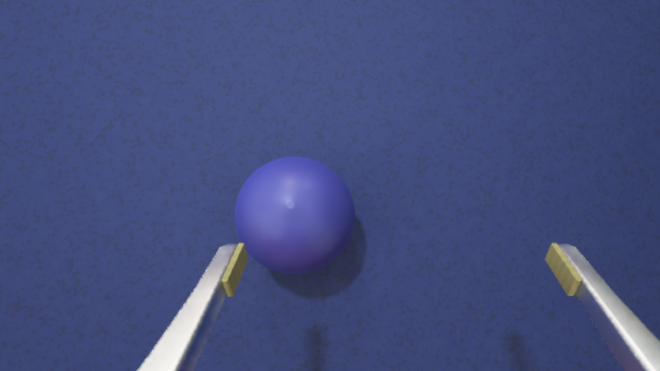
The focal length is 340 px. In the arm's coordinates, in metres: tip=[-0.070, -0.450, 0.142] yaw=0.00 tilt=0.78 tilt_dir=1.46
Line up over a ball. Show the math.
Ball: pixel (295, 215)
Where the gripper would land if lowered straight down: (365, 257)
Error right in the picture ≈ -0.035 m
Error up in the picture ≈ 0.016 m
Picture right, in the arm's axes = (cos(yaw), sin(yaw)) = (cos(0.00), sin(0.00)) = (1.000, 0.000)
Picture up, in the arm's axes = (-sin(yaw), cos(yaw)) = (0.000, 1.000)
Move = error right * picture right + error up * picture up = -0.035 * (1.000, 0.000) + 0.016 * (0.000, 1.000) = (-0.035, 0.016) m
New position = tip + move = (-0.070, -0.450) + (-0.035, 0.016) = (-0.105, -0.434) m
Length of the move = sqrt((-0.035)^2 + 0.016^2) = 0.038 m
Lined up before moving (within 0.02 m)? 0.038 >= 0.02, so no
